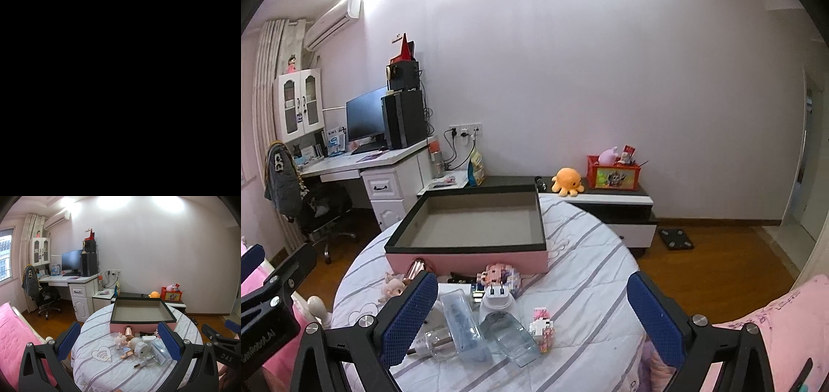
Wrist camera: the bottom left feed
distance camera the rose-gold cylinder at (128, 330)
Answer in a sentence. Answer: The estimated depth of the rose-gold cylinder at (128, 330) from the camera is 0.318m.
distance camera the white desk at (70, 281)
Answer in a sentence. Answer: The estimated depth of the white desk at (70, 281) from the camera is 1.210m.
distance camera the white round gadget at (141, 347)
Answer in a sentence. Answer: The estimated depth of the white round gadget at (141, 347) from the camera is 0.233m.
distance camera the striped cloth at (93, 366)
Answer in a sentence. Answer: The estimated depth of the striped cloth at (93, 366) from the camera is 0.208m.
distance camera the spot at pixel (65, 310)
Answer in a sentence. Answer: The estimated depth of the spot at pixel (65, 310) from the camera is 1.739m.
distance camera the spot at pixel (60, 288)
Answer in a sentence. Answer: The estimated depth of the spot at pixel (60, 288) from the camera is 1.991m.
